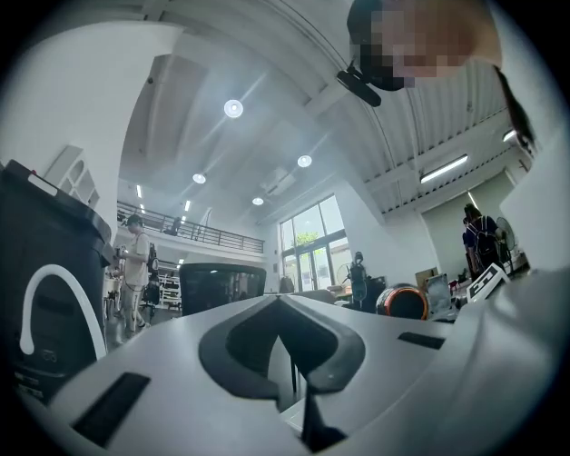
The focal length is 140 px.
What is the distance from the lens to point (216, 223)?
6.170m

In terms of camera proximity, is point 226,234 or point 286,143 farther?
point 226,234

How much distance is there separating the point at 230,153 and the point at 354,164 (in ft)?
13.805

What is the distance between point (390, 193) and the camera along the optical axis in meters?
2.838

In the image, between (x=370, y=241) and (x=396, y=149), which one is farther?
(x=370, y=241)

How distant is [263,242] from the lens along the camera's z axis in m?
7.554

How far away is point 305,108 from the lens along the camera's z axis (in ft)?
3.970

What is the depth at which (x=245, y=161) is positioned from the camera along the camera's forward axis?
4.757 meters

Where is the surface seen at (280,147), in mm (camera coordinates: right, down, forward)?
(-167, -2802, 4355)

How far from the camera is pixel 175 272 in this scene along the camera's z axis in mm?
5170

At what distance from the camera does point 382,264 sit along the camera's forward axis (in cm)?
347.7

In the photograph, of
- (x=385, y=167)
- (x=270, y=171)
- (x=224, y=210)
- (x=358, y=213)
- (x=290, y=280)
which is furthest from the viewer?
(x=224, y=210)

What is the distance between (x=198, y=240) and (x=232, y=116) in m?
4.972

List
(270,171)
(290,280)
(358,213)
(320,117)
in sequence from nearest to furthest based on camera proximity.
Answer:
(320,117), (358,213), (270,171), (290,280)

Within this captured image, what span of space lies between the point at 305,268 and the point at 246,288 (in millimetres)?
5545

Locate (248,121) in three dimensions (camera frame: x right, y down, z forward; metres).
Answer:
(-1.089, -3.205, 3.410)

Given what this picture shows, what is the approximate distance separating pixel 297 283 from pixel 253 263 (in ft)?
8.186

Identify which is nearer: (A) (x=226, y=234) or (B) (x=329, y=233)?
(B) (x=329, y=233)

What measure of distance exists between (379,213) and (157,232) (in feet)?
24.431

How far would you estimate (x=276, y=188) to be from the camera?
18.850ft

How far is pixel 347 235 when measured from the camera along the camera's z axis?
14.841ft

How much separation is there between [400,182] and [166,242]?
7.440m

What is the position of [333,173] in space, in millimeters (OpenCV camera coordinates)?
(1980, -2239, 5188)
